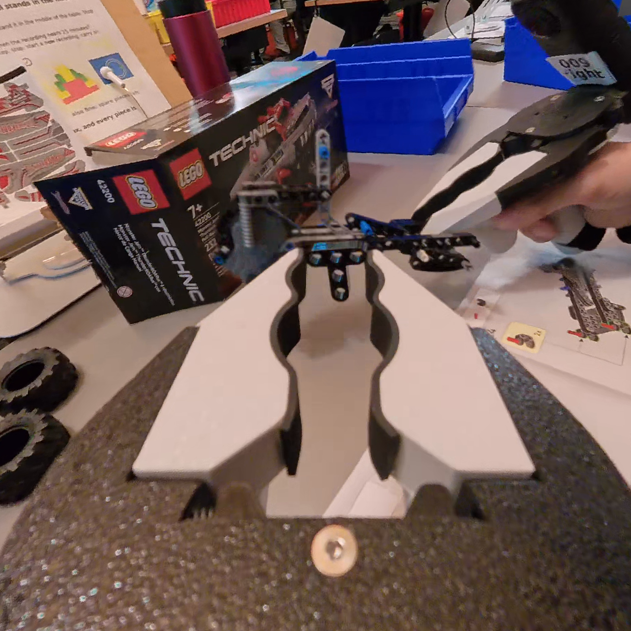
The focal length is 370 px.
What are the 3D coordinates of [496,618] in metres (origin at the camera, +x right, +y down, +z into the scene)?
(0.021, 0.036, 0.045)

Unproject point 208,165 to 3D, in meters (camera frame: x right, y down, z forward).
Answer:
(-0.086, -0.123, 0.303)

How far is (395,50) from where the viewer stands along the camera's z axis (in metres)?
0.60

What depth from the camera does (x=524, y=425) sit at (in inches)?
2.78

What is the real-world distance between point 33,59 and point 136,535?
0.43m

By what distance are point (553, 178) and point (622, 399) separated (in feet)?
0.45

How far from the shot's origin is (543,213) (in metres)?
0.25

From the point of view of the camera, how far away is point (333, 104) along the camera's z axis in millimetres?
421

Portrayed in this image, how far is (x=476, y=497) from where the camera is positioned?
2.39 inches

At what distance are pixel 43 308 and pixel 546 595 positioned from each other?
18.45 inches

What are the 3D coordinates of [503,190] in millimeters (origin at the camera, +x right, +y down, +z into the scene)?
(122, -82, 230)

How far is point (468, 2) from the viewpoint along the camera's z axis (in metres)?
3.27

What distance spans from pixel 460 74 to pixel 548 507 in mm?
698

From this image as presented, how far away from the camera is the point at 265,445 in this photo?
70mm

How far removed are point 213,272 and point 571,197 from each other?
0.29 metres

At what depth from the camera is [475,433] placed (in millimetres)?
70

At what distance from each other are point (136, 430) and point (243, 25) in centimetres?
222.3

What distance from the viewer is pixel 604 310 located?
10.60 inches
